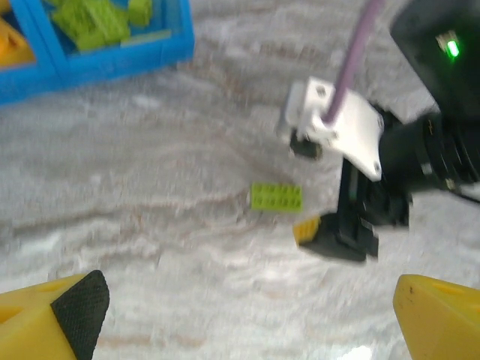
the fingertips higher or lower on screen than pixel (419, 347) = higher
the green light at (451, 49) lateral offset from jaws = 4 in to the right
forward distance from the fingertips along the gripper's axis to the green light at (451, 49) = 3 in
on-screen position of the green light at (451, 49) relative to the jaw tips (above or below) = above
